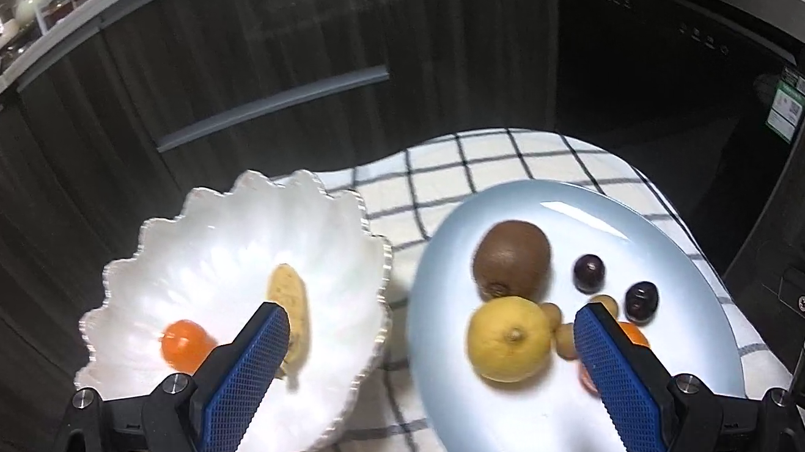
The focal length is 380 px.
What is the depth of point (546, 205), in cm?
33.5
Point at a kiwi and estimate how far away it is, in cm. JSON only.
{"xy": [513, 255], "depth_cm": 25.4}
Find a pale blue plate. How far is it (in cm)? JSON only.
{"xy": [558, 435], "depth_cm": 19.8}
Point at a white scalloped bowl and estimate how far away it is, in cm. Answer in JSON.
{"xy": [338, 209], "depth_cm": 30.7}
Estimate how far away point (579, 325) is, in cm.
10.7
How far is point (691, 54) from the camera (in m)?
0.432
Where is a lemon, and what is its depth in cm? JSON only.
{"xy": [510, 341], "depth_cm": 19.5}
